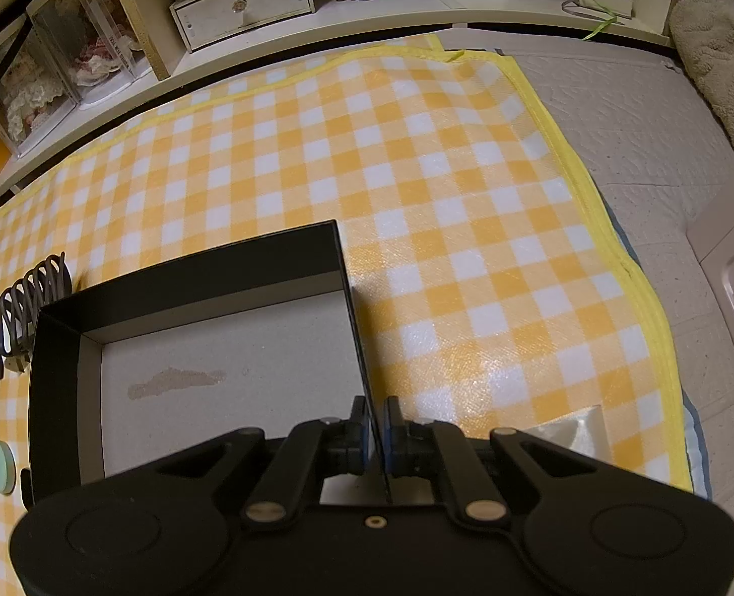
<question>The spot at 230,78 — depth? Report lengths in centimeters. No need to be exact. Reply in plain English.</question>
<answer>From where the picture was taken, the spot at 230,78 is about 37 cm away.</answer>
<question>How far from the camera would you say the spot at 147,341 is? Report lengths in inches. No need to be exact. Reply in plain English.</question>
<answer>Relative to the camera, the spot at 147,341 sits at a depth of 9 in.</answer>
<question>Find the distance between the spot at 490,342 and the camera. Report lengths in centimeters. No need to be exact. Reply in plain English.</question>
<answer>From the viewpoint of this photo, the spot at 490,342 is 19 cm away.</answer>
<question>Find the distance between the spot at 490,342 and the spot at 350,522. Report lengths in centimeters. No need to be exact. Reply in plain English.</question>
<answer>Between the spot at 490,342 and the spot at 350,522, the distance is 15 cm.</answer>
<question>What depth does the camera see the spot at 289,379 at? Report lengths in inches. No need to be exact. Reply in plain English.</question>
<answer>The spot at 289,379 appears at a camera distance of 8 in.</answer>
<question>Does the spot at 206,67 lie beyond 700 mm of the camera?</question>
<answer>no</answer>
